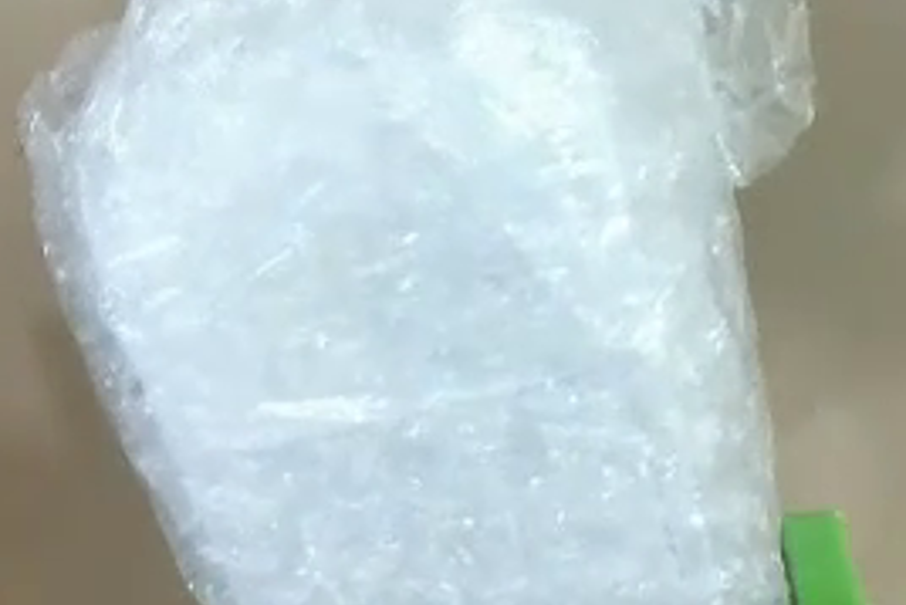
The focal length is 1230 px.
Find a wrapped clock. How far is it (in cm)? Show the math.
Position in the image: (464, 441)
Edge pixels: (83, 347), (758, 378)
Apparent size = √((758 - 83)² + (378 - 347)²) = 676 px
Real size ≈ 5.8 cm
Depth = focal length · real size / apparent size = 1230 · 5.8 / 676 = 10.6 cm
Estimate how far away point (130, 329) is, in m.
0.097
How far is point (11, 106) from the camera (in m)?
0.169
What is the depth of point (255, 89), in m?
0.090
